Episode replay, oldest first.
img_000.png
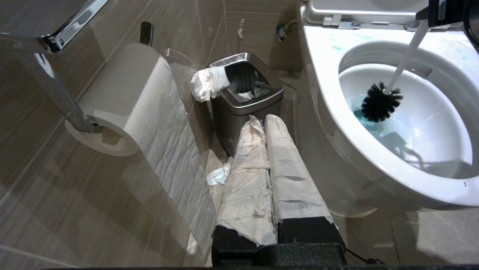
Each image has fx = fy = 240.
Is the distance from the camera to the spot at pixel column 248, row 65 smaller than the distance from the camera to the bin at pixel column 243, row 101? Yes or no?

no

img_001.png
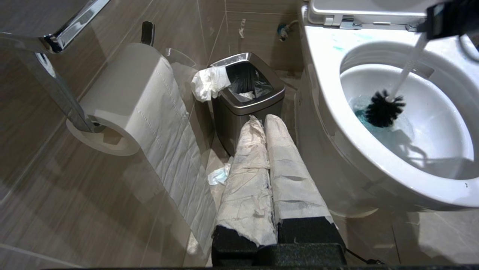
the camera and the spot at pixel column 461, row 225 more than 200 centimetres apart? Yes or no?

no

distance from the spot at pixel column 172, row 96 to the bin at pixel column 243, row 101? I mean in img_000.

40.3 centimetres

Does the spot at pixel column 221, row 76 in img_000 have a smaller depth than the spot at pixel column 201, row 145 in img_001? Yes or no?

yes

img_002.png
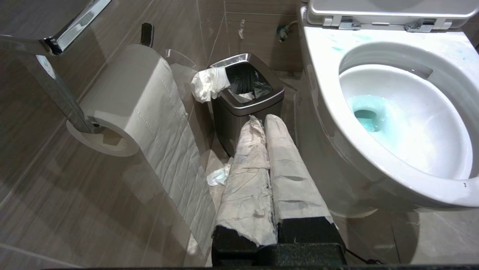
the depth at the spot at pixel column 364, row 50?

61.2 centimetres

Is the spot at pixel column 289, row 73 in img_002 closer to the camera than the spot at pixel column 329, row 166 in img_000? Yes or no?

no

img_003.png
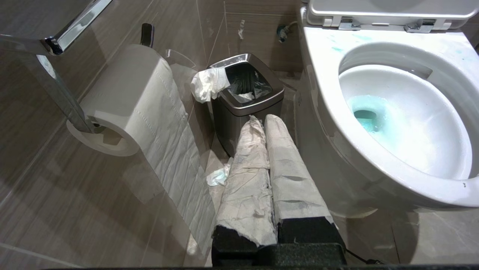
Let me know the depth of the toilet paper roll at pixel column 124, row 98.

22.0 centimetres

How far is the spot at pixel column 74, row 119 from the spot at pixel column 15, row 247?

13.1 centimetres

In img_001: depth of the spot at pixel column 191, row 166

37.9 centimetres

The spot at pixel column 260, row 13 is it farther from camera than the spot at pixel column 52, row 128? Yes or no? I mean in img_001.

yes

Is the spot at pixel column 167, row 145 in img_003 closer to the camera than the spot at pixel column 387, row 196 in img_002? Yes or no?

yes

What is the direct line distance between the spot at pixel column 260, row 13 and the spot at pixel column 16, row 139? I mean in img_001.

98.2 centimetres

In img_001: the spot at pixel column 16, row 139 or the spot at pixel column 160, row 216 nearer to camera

the spot at pixel column 16, row 139

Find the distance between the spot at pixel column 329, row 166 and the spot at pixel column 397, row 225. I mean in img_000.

40.5 centimetres

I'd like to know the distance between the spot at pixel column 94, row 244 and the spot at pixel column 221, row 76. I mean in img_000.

49.1 centimetres

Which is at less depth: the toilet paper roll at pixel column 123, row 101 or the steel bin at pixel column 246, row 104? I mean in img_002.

the toilet paper roll

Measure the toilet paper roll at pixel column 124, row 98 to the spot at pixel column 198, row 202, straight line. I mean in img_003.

28.3 centimetres

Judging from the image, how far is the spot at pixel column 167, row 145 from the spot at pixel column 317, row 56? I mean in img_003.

44.7 centimetres

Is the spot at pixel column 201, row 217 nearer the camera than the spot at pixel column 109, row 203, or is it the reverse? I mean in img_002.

the spot at pixel column 109, row 203

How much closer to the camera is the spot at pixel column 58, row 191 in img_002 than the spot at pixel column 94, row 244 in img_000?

6.4 centimetres

